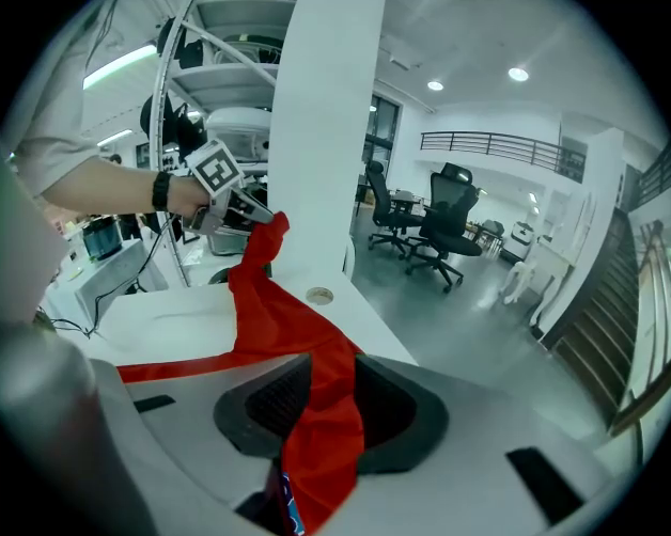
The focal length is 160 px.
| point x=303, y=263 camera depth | 0.533 metres |
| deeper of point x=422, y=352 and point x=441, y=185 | point x=441, y=185 |
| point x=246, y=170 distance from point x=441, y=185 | 1.733 metres |
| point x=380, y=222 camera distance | 1.917 metres |
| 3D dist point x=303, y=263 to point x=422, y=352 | 0.850 metres |
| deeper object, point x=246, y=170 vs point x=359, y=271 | point x=359, y=271 |
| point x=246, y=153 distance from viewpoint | 0.511 metres |
